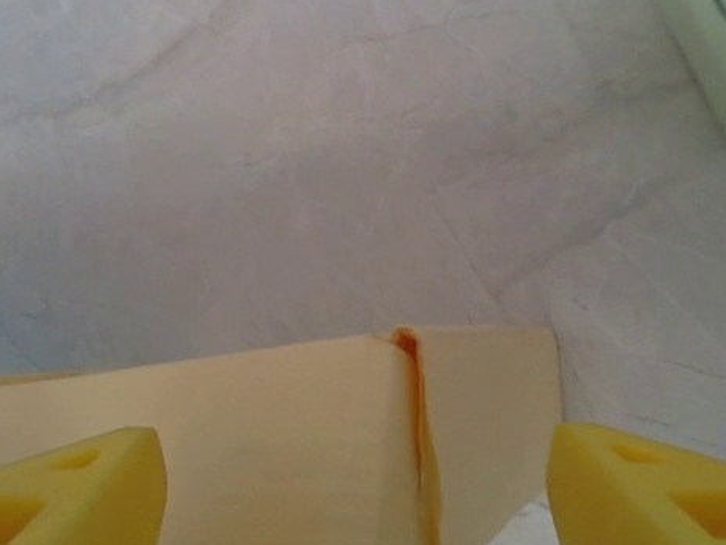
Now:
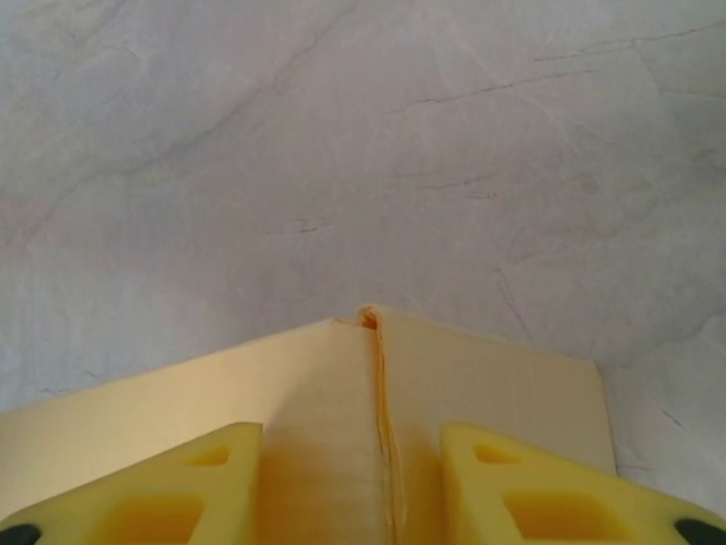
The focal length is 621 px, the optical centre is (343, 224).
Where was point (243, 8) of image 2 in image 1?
out of view
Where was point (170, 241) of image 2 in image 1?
[108, 180]
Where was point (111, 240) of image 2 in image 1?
[41, 182]
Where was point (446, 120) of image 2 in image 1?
[382, 57]
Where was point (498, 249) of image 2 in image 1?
[432, 172]
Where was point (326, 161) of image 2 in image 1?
[267, 97]
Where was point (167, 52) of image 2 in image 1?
out of view
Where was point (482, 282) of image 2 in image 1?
[419, 202]
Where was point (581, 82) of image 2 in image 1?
[503, 22]
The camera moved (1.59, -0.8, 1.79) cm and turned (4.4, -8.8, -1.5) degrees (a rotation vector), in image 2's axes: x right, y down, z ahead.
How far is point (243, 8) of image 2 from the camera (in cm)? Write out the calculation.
Same point in image 1: out of view, so can't triangulate
Depth ≈ 29.8 cm
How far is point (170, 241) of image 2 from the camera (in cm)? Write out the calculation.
Same point in image 1: (108, 180)
Lens distortion: small
With the camera's turn undone = (108, 180) rotated by (-4.4, 8.8, 1.5) degrees = (213, 224)
Parallax in x = 213 - 170 = 43 px
Pixels from centre = 213 - 343 = -130 px
Depth = (focal length · move right - pixels from centre · move ahead) / parallax = (621 · 1.59 - (-130) · 1.79) / 43 = (987.39 - (-232.7)) / 43 = 1220.09 / 43 = 28.4 cm
